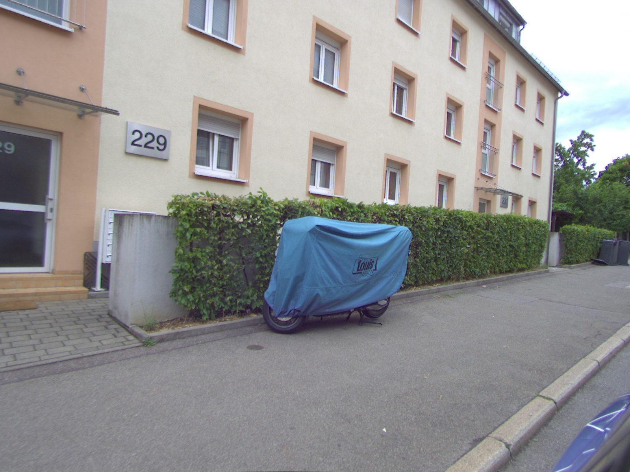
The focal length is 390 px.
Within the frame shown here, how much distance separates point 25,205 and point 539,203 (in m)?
21.7

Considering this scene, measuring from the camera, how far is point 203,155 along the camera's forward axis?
789 centimetres

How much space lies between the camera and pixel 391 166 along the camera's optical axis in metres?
12.0

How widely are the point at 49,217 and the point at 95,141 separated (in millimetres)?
1327

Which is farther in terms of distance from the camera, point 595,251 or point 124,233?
point 595,251

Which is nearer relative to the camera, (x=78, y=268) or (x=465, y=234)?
(x=78, y=268)

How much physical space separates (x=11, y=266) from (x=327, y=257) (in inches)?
182

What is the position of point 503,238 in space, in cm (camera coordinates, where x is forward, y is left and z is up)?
(1036, -476, -7)

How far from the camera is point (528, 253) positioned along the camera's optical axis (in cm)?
1195

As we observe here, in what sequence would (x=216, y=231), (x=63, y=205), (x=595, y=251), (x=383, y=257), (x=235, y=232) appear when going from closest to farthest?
(x=216, y=231) → (x=235, y=232) → (x=383, y=257) → (x=63, y=205) → (x=595, y=251)

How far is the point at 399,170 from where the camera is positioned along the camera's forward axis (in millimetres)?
12404

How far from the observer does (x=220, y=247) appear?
4800 mm

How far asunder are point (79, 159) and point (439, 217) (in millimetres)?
6750

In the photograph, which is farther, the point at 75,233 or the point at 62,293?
the point at 75,233

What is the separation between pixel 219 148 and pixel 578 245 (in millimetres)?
13915

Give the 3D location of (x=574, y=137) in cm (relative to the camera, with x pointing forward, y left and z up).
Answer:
(2997, -1884, 692)

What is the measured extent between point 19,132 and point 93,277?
90.9 inches

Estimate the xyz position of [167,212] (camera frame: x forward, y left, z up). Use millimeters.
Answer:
(4415, 1707, 260)

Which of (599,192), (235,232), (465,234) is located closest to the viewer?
(235,232)

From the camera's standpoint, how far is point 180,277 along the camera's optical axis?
14.2 feet

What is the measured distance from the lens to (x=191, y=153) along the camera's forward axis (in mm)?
7119

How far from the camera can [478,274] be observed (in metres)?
9.80

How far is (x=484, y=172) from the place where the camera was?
626 inches
